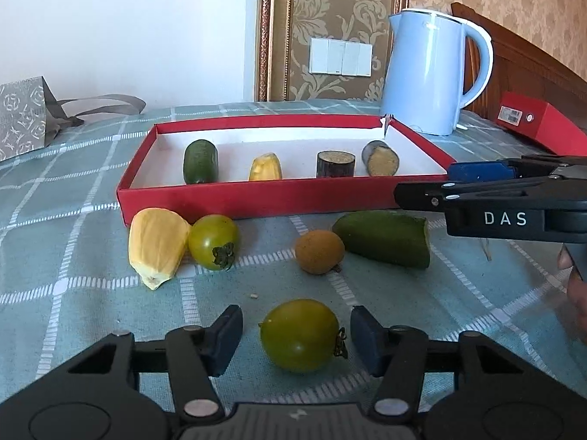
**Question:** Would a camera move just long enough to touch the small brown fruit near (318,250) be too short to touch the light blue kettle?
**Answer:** yes

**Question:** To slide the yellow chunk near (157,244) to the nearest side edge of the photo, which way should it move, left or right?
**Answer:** left

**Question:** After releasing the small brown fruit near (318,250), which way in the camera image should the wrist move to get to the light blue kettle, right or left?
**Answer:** right

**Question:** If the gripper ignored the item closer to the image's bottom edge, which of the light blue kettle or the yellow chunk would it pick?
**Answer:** the light blue kettle

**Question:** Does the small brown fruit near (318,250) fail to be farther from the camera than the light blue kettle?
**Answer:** yes

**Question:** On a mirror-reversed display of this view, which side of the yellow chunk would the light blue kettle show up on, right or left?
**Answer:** left

